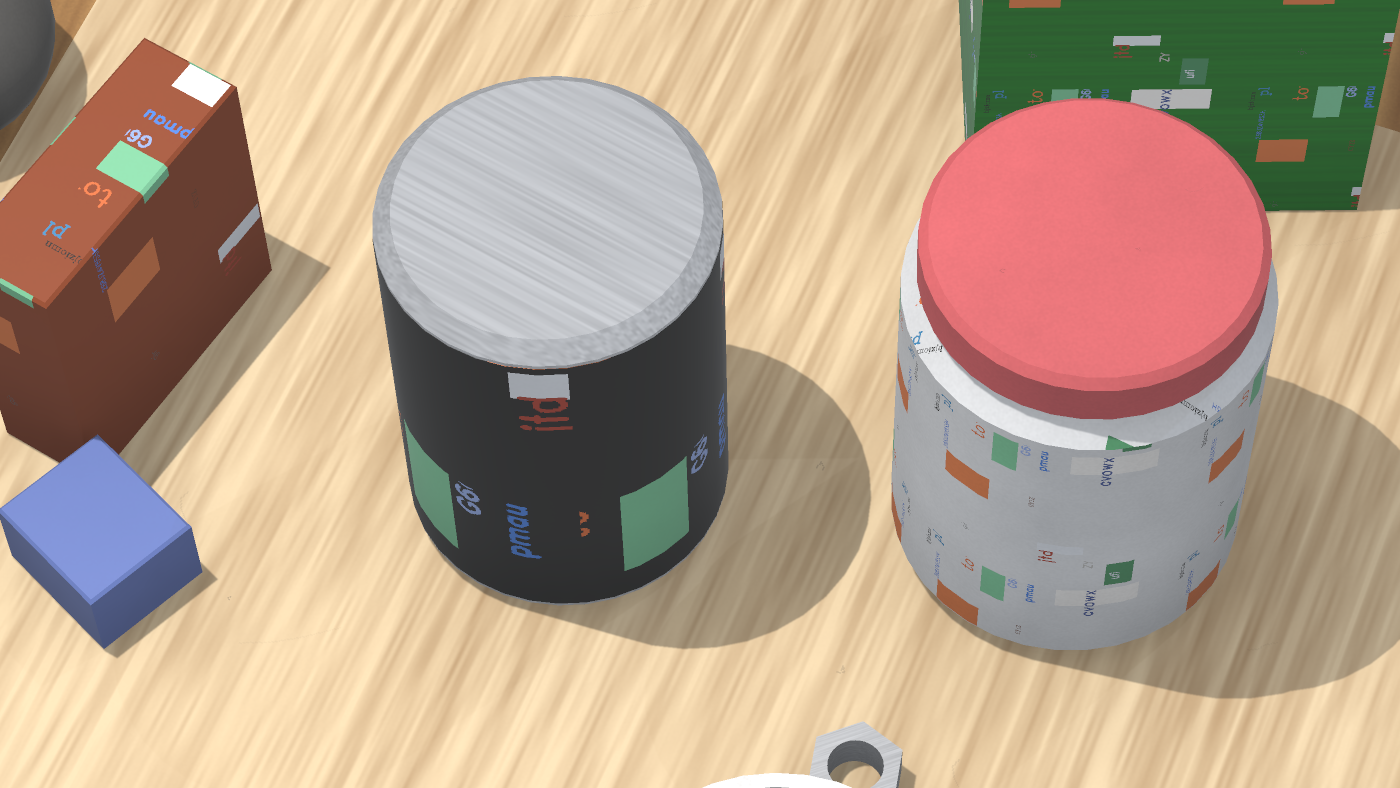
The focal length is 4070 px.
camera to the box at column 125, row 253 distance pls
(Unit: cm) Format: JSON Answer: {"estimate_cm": 90.5}
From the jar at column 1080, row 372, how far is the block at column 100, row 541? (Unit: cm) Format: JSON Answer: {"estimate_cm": 23.3}
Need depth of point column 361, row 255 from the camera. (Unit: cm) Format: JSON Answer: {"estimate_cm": 98.1}
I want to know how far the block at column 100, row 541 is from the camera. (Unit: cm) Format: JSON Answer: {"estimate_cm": 91.5}
